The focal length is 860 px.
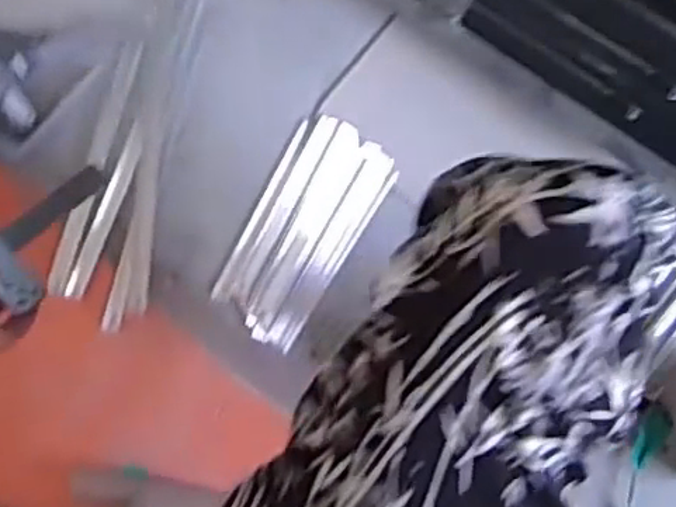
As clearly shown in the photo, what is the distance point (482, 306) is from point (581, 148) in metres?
0.53

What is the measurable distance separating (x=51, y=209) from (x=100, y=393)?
0.833 ft

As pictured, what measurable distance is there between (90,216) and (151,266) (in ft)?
0.27

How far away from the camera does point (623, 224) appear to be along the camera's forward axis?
1.223ft

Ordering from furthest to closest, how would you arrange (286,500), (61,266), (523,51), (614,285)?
(61,266)
(523,51)
(286,500)
(614,285)

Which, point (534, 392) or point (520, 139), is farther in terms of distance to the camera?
point (520, 139)

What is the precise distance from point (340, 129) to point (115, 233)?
0.865 ft

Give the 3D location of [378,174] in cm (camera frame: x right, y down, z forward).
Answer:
(4.7, -8.1, 92.6)

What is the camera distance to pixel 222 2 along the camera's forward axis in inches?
38.93

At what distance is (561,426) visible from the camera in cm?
37.6

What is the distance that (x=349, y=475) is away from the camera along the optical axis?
41.7 cm

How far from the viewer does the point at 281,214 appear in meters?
0.94

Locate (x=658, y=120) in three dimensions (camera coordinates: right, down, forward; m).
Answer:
(0.303, -0.124, 0.794)

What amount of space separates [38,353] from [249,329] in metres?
0.22

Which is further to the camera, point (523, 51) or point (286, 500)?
point (523, 51)

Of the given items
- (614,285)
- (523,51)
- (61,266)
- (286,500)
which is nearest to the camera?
(614,285)

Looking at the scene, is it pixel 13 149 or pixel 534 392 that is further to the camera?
pixel 13 149

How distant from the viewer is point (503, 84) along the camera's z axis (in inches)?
34.92

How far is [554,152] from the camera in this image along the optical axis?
2.892 feet

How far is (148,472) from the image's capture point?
882mm

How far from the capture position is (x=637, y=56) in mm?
758

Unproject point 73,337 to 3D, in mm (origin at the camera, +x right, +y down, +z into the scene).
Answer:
(-272, 92, 933)

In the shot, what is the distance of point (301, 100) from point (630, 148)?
0.35m
